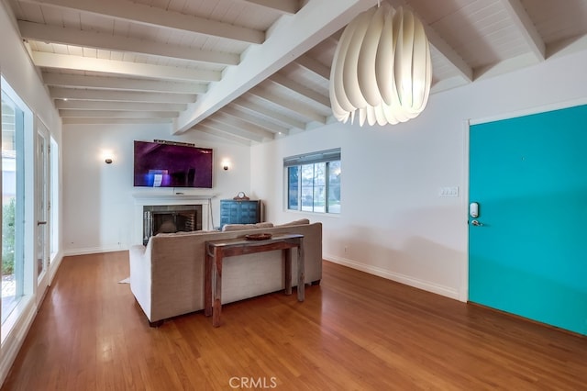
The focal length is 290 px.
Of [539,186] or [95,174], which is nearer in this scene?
[539,186]

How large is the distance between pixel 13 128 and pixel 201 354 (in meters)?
2.57

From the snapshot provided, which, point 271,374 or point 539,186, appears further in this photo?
point 539,186

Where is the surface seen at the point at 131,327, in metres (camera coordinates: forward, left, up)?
(2.59, 1.45, -1.18)

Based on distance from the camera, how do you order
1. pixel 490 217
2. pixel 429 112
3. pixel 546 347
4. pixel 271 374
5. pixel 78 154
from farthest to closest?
pixel 78 154 → pixel 429 112 → pixel 490 217 → pixel 546 347 → pixel 271 374

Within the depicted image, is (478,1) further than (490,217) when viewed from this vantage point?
No

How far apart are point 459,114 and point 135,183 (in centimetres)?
574

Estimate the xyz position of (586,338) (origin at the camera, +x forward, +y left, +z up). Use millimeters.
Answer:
(2443, -2471, -1203)

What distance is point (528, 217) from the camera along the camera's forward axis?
109 inches

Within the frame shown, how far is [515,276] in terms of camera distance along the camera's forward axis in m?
2.86

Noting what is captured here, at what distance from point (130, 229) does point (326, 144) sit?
4256 mm

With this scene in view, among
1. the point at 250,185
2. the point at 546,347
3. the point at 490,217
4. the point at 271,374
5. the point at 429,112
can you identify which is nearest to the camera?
the point at 271,374

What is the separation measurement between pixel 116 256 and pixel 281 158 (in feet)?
12.2

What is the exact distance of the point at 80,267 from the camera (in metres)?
4.54

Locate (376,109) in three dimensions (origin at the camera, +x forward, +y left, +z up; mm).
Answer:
(1856, -532, 549)

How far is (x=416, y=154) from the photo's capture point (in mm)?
3680

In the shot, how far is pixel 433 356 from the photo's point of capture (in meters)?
2.17

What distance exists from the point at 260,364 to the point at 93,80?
3.85 metres

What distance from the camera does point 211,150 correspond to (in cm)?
679

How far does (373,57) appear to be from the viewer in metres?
1.46

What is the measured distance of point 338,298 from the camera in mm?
3311

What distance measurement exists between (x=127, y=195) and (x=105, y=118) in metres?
1.52

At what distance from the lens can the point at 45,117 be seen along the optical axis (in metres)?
3.49
